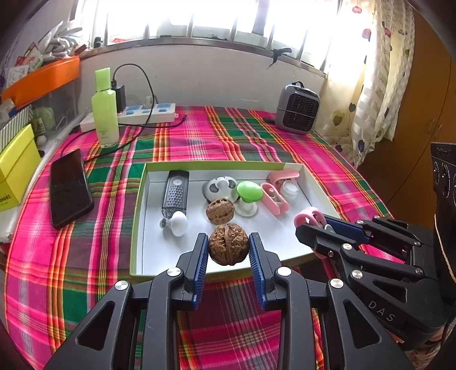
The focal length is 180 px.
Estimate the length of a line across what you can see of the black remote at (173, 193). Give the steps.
Real span ≈ 2.7 cm
Endpoints: (164, 193), (187, 195)
Apparent span = √((187 - 164)² + (195 - 193)²) = 23 px
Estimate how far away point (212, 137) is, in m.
0.347
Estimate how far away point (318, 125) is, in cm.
67.1
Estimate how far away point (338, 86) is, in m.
0.518
